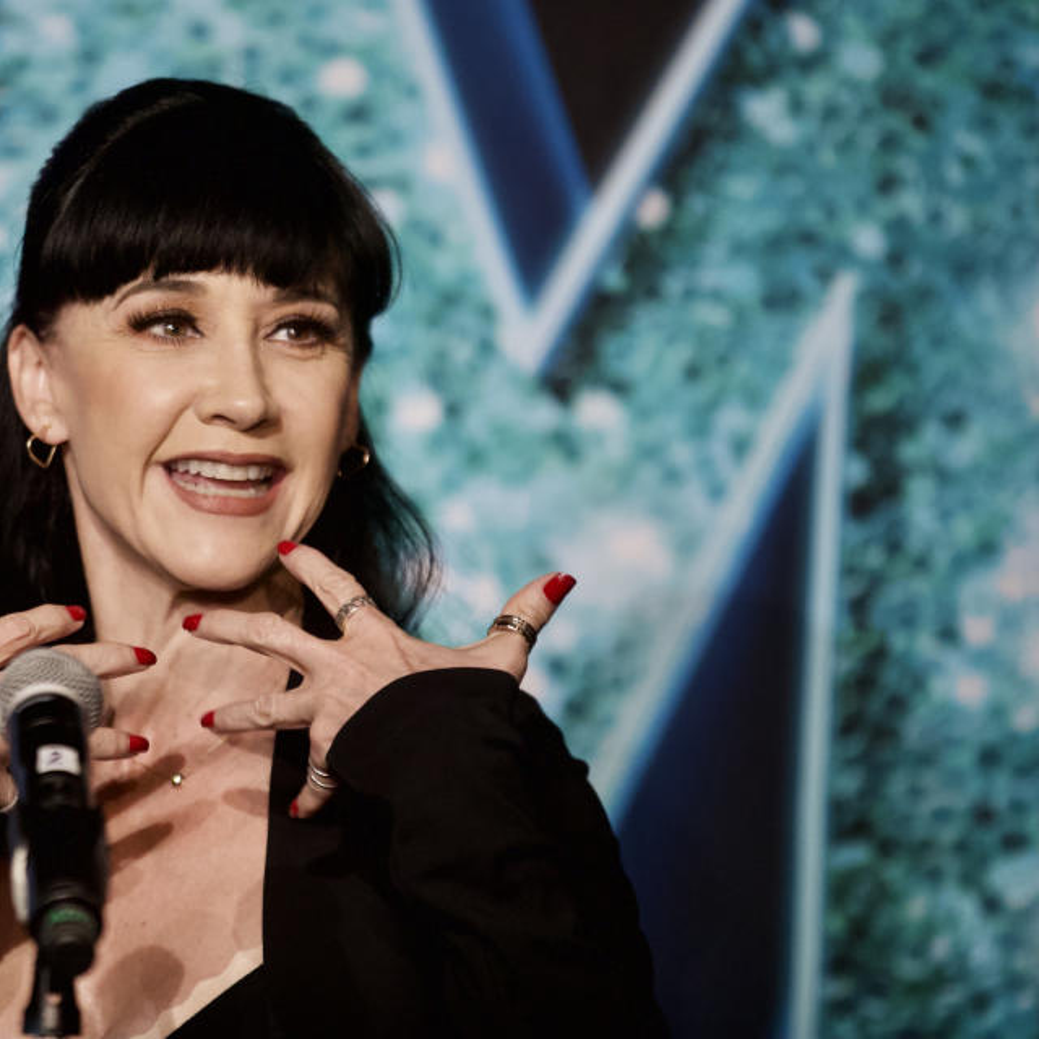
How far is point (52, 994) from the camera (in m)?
5.017
